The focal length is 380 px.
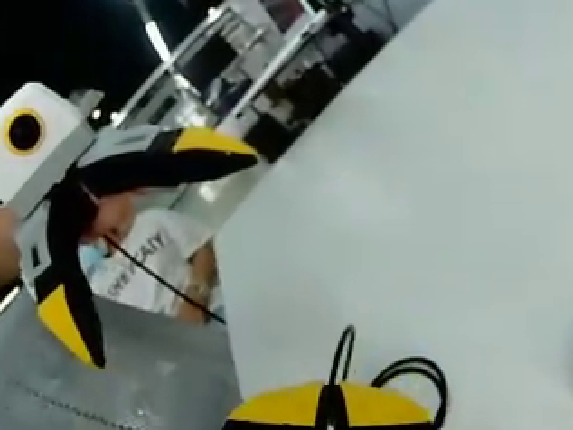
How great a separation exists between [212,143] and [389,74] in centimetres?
35.3

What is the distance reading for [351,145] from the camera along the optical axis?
39.7cm

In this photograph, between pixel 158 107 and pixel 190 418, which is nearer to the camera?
pixel 190 418

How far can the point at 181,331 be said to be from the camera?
0.333 metres

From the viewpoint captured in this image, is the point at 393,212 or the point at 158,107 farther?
the point at 158,107

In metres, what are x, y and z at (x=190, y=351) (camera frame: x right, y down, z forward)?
(-0.087, 0.122, 0.321)

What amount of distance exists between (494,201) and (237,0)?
5.054m

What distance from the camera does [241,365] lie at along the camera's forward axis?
27.0 centimetres

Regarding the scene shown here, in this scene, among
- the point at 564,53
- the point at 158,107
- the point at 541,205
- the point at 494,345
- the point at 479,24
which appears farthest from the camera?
the point at 158,107

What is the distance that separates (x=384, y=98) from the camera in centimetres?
41.8

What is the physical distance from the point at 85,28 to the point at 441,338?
12.962 feet

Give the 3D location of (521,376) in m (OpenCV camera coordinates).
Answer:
(0.082, 0.060, 0.109)

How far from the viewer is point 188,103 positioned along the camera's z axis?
4508 millimetres

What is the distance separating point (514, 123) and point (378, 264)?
0.124m

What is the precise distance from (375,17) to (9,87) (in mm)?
3249

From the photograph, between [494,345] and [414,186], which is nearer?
[494,345]

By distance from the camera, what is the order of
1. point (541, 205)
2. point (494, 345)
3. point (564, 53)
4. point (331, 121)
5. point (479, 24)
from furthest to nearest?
point (331, 121), point (479, 24), point (564, 53), point (541, 205), point (494, 345)

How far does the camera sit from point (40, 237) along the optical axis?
191 millimetres

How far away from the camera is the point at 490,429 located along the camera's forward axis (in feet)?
0.345

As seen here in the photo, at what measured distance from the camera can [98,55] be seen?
3.556 meters

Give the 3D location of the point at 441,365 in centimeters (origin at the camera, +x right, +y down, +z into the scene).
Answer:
(6.3, 6.4, 14.2)

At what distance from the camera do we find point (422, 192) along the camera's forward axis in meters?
0.239

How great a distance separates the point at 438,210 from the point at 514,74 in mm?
132
